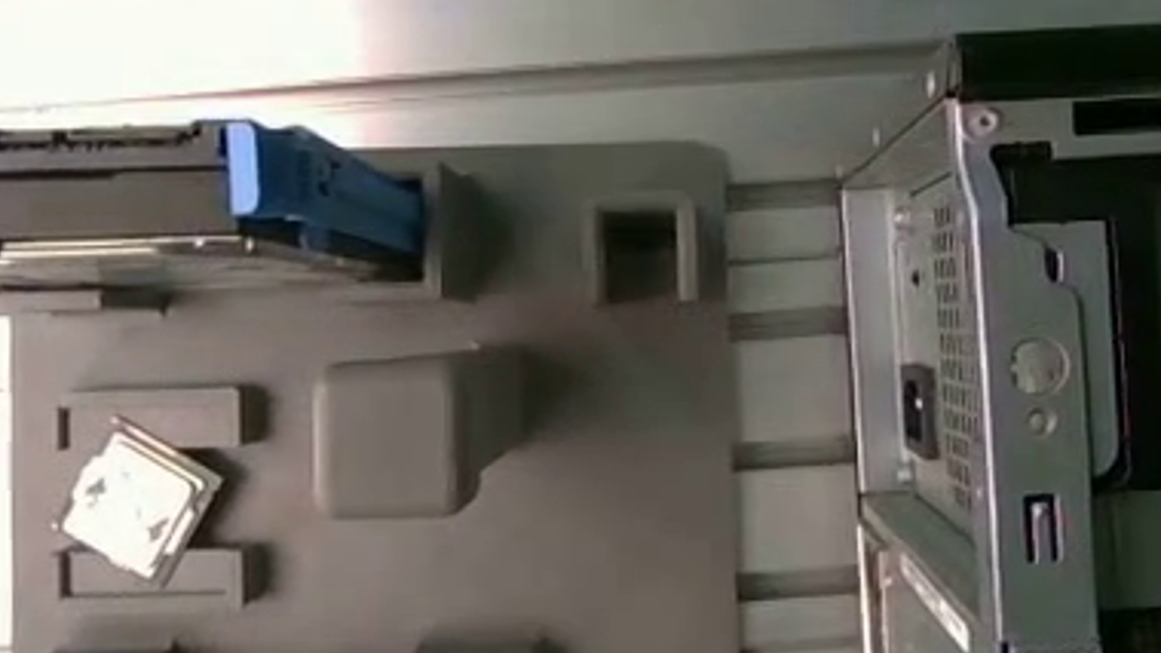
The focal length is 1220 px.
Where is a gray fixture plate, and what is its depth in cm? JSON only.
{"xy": [598, 534], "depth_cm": 36.7}
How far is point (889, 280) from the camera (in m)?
0.36
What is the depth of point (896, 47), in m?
0.38
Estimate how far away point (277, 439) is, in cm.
36.6
